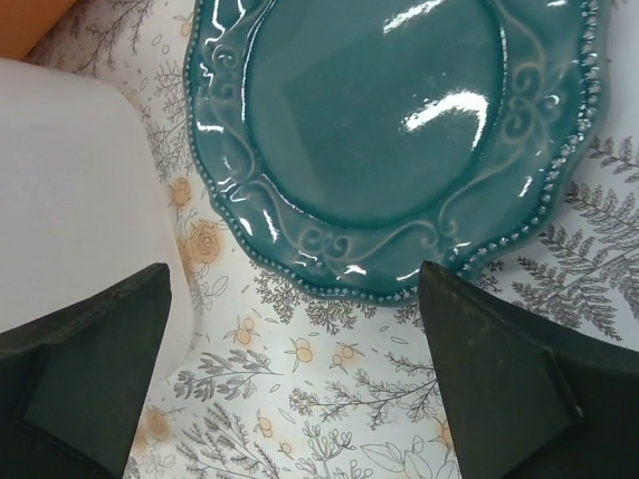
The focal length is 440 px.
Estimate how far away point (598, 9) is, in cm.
14.4
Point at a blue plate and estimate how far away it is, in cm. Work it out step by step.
Location: (396, 99)
Endpoints: (191, 123), (598, 123)
Size in pixels = 598 - 191 = 407 px
True size ≈ 19.5 cm
Depth = focal length * true size / size in pixels = 440 * 19.5 / 407 = 21.1 cm
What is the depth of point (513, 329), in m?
0.09
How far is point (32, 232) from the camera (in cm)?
21.1
